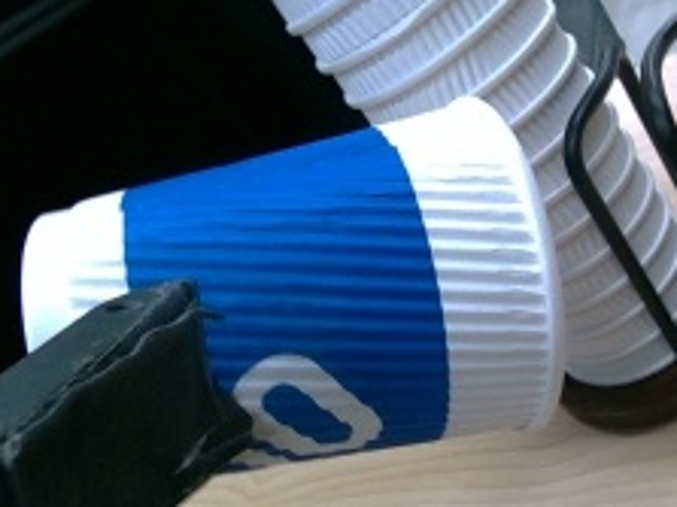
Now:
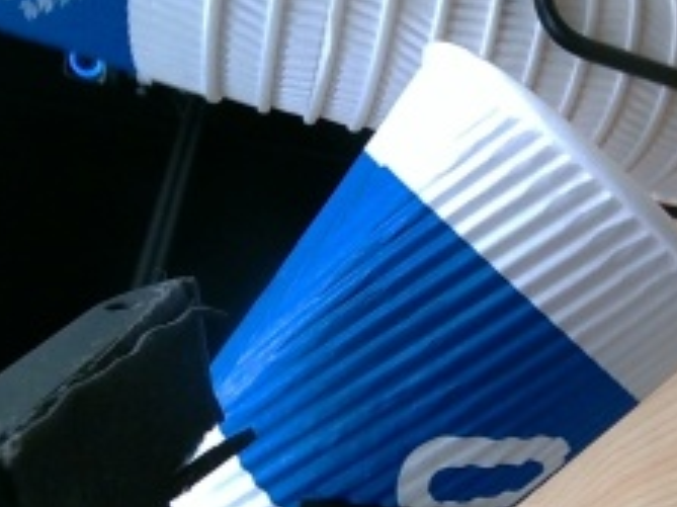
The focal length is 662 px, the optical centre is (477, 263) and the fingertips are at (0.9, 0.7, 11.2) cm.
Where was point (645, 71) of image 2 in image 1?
[604, 225]
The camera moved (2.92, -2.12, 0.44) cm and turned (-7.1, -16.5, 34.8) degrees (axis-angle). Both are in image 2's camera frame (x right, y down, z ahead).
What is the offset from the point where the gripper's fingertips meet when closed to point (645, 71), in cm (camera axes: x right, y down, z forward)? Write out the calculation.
In image 1: (604, 225)
Lens distortion: small
With the camera's turn undone = (604, 225) rotated by (7.1, 16.5, -34.8) degrees = (734, 4)
Parallax in x = 734 − 645 = 89 px
Pixels from centre = 734 − 477 = 257 px
Depth = (focal length × move right − pixels from centre × move ahead) / parallax = (662 × 2.92 − 257 × 0.44) / 89 = (1933.04 − 113.08) / 89 = 1819.96 / 89 = 20.4 cm
Right of the camera = (x − centre x) × depth / focal length = (645 − 477) × 20.4 / 662 = 5.2 cm
Down from the camera = (y − centre y) × depth / focal length = (71 − 263) × 20.4 / 662 = -5.9 cm
Offset = (right, down, depth) − fingertips = (5.2, -5.9, 20.4) − (0.9, 0.7, 11.2) = (4.3, -6.6, 9.2) cm
Between the fingers? no
